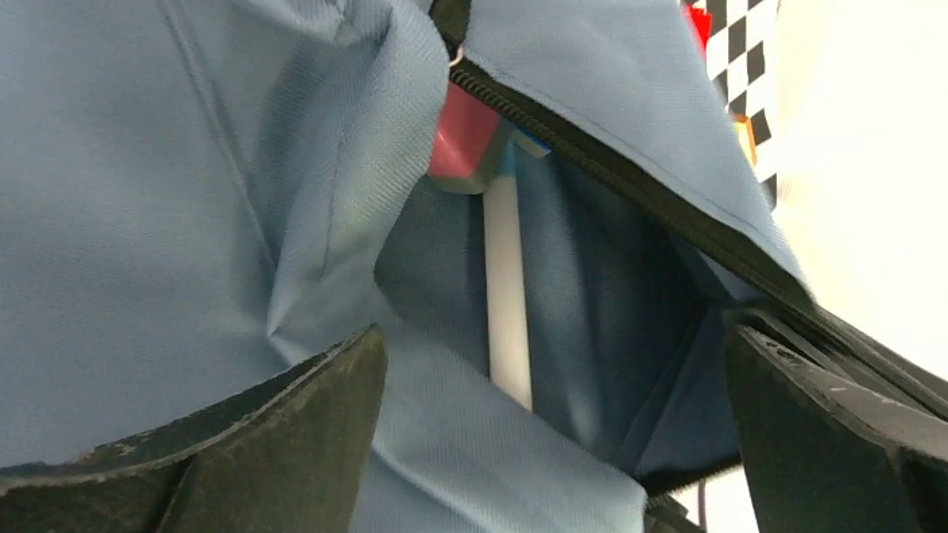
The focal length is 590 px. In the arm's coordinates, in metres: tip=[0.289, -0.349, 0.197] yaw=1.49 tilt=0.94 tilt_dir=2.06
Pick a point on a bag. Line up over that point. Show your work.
Bag: at (221, 230)
Where the gripper would land: (401, 270)
Error right in the image ≈ -0.049 m
Error up in the image ≈ 0.029 m
Image right, in the arm's axes = (cos(yaw), sin(yaw)) = (cos(1.49), sin(1.49)) = (0.081, 0.997)
Image up, in the arm's axes = (-sin(yaw), cos(yaw)) = (-0.997, 0.081)
Move = error right × image right + error up × image up = -0.049 × (0.081, 0.997) + 0.029 × (-0.997, 0.081) = (-0.033, -0.047) m
Goal = tip + move = (0.289, -0.349) + (-0.033, -0.047) = (0.256, -0.396) m
Length of the move = √((-0.033)² + (-0.047)²) = 0.057 m
Lined up already (within 0.02 m)? 0.057 ≥ 0.02, so no
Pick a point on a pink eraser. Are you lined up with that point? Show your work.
Pink eraser: at (455, 169)
Where the gripper would land: (401, 270)
Error right in the image ≈ 0.016 m
Error up in the image ≈ 0.032 m
Image right, in the arm's axes = (cos(yaw), sin(yaw)) = (cos(1.49), sin(1.49)) = (0.081, 0.997)
Image up, in the arm's axes = (-sin(yaw), cos(yaw)) = (-0.997, 0.081)
Move = error right × image right + error up × image up = 0.016 × (0.081, 0.997) + 0.032 × (-0.997, 0.081) = (-0.031, 0.019) m
Goal = tip + move = (0.289, -0.349) + (-0.031, 0.019) = (0.258, -0.330) m
Length of the move = √((-0.031)² + 0.019²) = 0.036 m
Lined up (within 0.02 m)? 0.036 ≥ 0.02, so no
